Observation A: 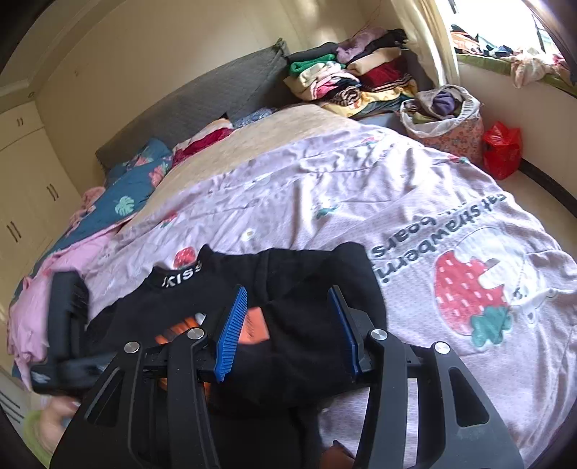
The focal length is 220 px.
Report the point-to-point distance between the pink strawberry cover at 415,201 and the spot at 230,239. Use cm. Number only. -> 31.2
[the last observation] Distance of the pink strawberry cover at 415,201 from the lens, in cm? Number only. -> 27.6
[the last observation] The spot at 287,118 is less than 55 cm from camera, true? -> No
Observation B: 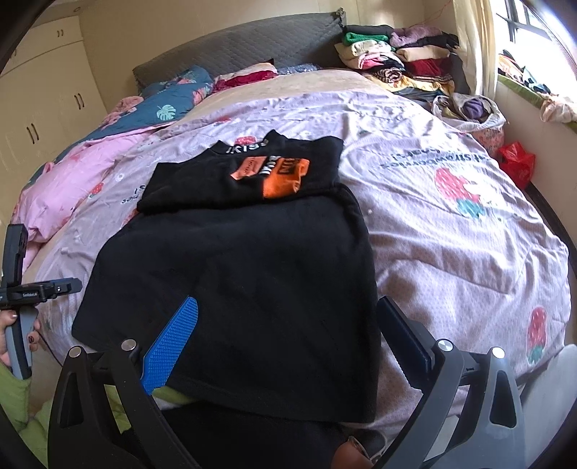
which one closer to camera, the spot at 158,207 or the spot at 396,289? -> spot at 396,289
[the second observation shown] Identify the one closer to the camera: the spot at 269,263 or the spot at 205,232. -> spot at 269,263
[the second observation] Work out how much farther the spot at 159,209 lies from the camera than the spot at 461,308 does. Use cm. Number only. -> 18.2
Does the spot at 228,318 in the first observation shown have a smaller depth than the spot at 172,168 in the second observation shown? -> Yes
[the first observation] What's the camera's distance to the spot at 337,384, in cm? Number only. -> 13.7
